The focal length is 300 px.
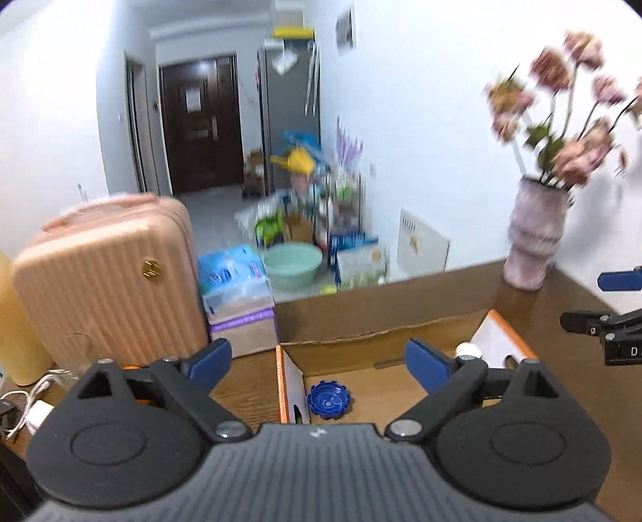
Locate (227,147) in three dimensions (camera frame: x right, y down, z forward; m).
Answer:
(-1.381, -1.779, 4.027)

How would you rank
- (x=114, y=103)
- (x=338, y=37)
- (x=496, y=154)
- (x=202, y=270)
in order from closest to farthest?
(x=202, y=270), (x=496, y=154), (x=338, y=37), (x=114, y=103)

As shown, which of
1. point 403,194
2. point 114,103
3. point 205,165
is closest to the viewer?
point 403,194

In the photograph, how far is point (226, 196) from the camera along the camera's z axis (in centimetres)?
395.8

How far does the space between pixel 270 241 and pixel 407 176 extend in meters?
1.36

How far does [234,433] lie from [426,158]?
1.37m

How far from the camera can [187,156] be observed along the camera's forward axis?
389.1 centimetres

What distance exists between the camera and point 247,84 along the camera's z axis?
11.992ft

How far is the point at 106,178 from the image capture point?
6.313 feet

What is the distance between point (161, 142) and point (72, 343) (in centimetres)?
429.2

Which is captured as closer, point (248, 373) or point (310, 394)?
point (310, 394)

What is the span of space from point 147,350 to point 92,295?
116 millimetres

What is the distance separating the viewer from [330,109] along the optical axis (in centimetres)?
229.5

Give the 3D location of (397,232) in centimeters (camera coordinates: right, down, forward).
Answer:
(42.4, -19.8, 161.2)

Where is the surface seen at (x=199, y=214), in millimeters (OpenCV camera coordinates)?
(-1490, -663, 3437)

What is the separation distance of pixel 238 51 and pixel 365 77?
299.7cm

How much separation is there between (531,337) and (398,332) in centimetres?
28.1

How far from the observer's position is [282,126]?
2.58 m

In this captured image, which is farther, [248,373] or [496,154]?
[496,154]

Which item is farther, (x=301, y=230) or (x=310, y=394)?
(x=301, y=230)

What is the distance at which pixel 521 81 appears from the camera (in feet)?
1.99

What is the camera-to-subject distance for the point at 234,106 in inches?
148.23

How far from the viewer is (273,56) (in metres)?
2.23
